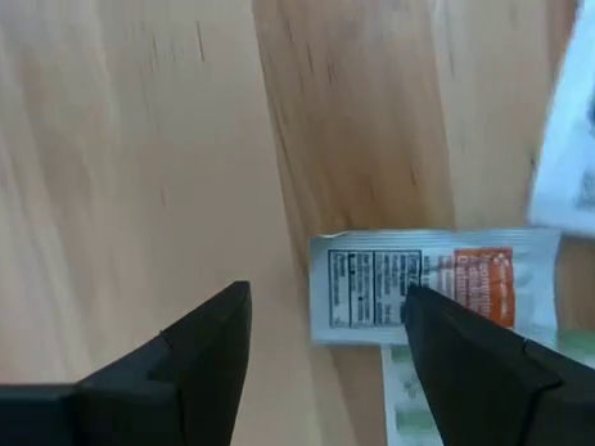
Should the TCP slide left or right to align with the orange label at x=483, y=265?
Right.
